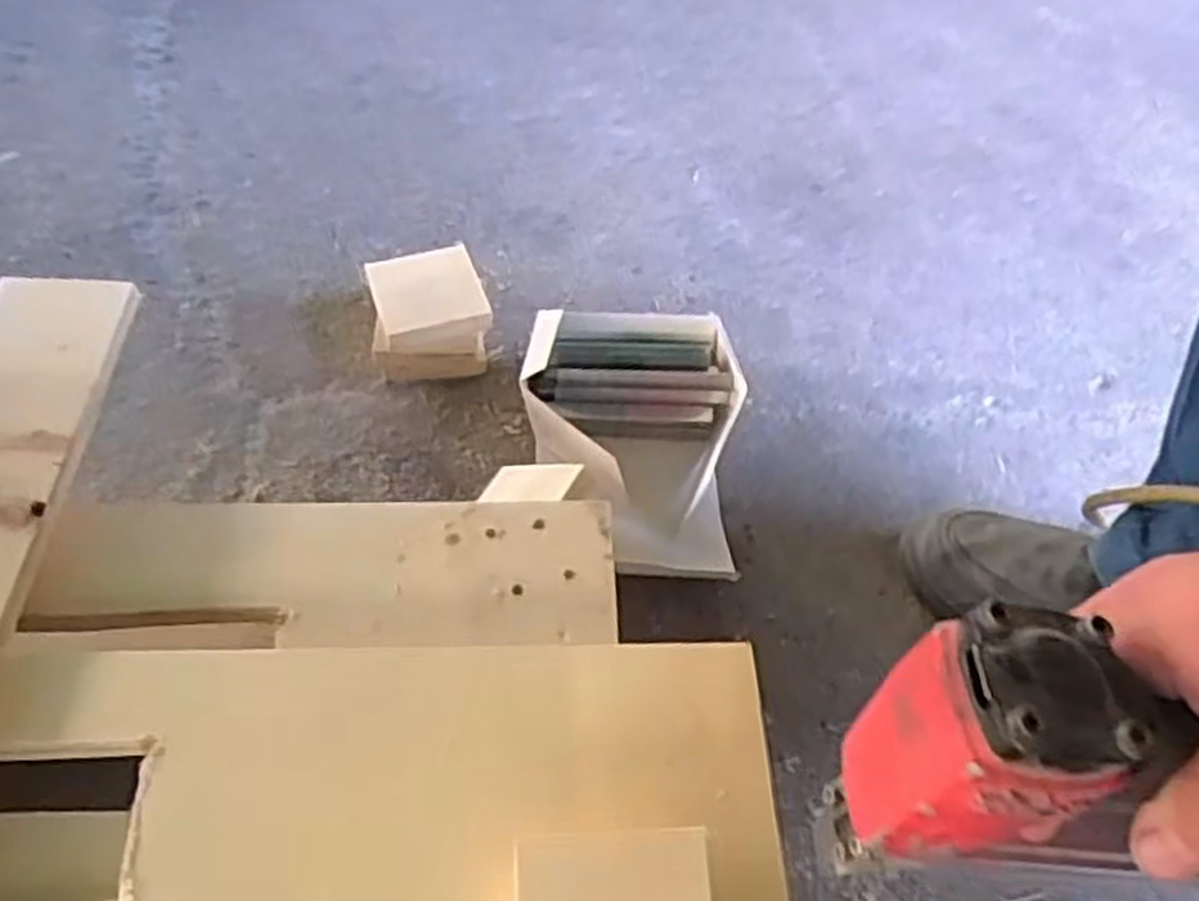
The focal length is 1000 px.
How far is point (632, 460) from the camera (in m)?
0.61
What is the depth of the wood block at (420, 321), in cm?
70.8
